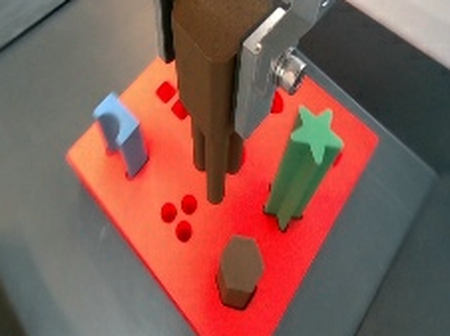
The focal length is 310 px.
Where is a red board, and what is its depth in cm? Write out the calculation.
Pixel: (182, 243)
Edge pixels: (151, 272), (325, 92)
Apparent span = √((325 - 151)² + (272 - 92)²) = 250 px
Real span ≈ 23.3 cm
Distance = focal length · real span / apparent span = 310 · 23.3 / 250 = 28.9 cm
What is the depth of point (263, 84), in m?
0.114
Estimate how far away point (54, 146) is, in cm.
37.8
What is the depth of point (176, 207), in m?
0.295
